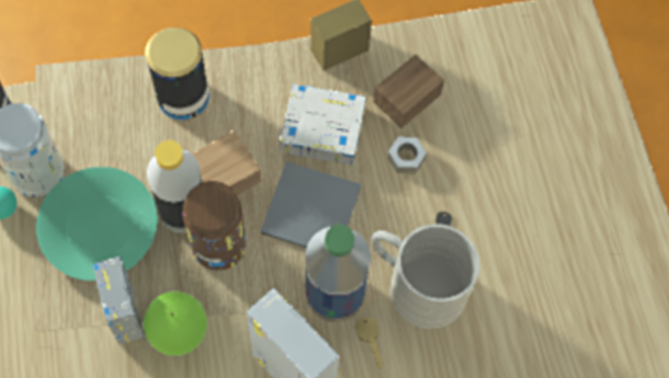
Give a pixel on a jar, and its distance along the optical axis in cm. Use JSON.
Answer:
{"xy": [215, 226], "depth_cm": 117.7}

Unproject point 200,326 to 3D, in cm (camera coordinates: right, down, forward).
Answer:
(-14.7, 15.1, 121.6)

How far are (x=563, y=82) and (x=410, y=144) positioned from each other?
0.214 meters

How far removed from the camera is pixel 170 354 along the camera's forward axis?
122.2cm

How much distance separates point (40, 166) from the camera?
1.251 m

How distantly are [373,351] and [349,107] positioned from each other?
29.3cm

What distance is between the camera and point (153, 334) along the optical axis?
1.206m

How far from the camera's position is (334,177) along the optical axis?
1.334m

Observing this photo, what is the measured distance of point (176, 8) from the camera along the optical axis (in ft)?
7.295

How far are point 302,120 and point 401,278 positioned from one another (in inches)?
10.04

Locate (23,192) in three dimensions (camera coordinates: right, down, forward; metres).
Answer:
(-0.373, 0.005, 1.308)

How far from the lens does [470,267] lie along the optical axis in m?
1.234

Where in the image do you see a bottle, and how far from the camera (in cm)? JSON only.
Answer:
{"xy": [172, 181], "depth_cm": 118.9}

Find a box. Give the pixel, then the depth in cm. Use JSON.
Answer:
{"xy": [340, 34], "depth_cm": 133.4}

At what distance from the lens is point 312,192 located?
132.6 cm

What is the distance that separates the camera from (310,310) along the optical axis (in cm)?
127.9
